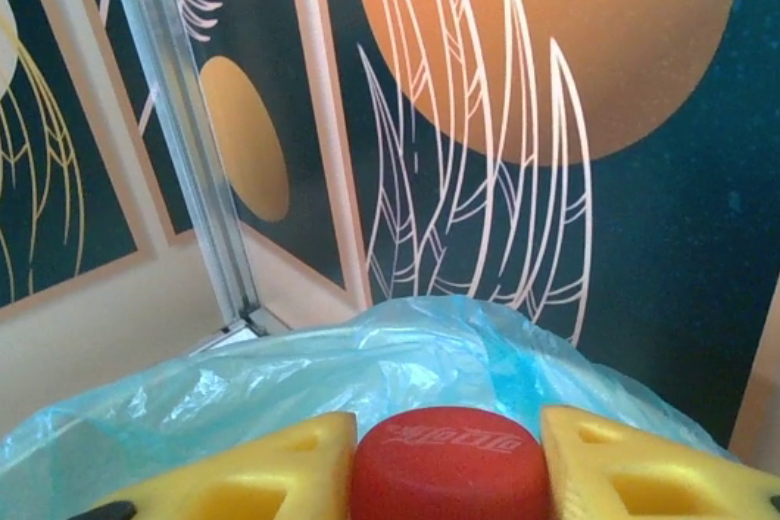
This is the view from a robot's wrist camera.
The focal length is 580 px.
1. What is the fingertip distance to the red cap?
~1.9 cm
